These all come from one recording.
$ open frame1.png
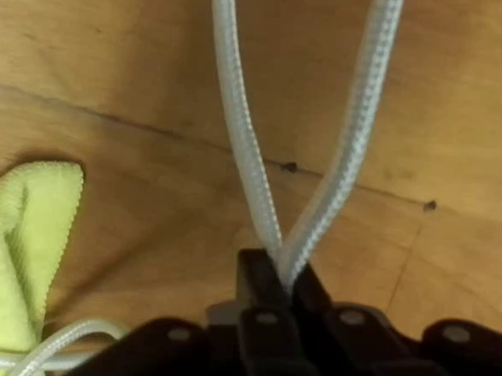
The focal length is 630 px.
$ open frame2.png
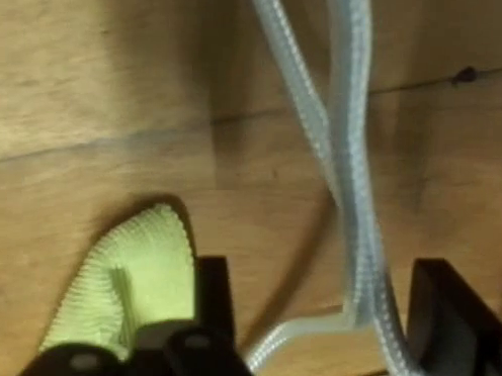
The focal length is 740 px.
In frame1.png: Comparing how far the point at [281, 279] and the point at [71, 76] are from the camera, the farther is the point at [71, 76].
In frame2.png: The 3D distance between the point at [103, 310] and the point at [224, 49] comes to 79 mm.
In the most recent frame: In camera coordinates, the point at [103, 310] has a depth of 204 mm.
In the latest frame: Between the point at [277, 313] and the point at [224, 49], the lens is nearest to the point at [224, 49].
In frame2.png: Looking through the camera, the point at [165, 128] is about 206 mm away.
